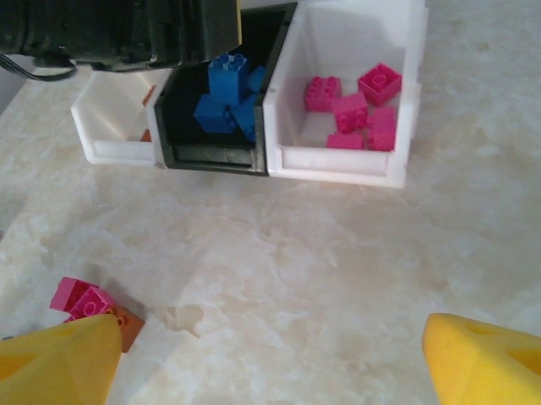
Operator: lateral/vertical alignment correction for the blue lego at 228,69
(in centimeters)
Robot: 4.3cm left / 5.0cm up
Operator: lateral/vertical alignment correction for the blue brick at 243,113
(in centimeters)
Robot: 2.9cm left / 0.8cm up
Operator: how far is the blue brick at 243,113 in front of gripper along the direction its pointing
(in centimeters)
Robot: about 29.1cm
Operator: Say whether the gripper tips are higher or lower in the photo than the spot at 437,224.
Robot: lower
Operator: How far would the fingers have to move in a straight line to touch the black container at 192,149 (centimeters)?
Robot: about 27.6cm
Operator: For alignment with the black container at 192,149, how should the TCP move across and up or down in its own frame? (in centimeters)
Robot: 8.0cm left / 2.4cm down
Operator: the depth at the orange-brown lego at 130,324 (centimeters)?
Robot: about 30.3cm
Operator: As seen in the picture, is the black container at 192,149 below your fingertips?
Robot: no
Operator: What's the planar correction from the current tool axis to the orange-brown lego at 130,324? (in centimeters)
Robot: 12.9cm left / 15.8cm down
